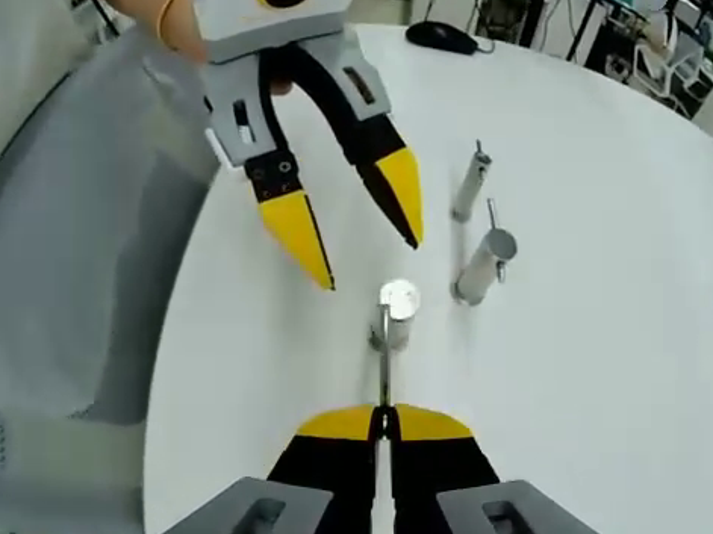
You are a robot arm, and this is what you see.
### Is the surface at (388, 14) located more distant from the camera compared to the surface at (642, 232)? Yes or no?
Yes.

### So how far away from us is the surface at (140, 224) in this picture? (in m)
0.240 meters.

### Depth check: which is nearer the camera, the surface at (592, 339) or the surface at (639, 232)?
The surface at (592, 339).

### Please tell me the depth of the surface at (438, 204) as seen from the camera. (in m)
0.249 meters.

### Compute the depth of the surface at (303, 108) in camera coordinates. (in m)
0.313 meters.

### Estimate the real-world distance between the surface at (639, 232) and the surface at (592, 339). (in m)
0.156 meters.

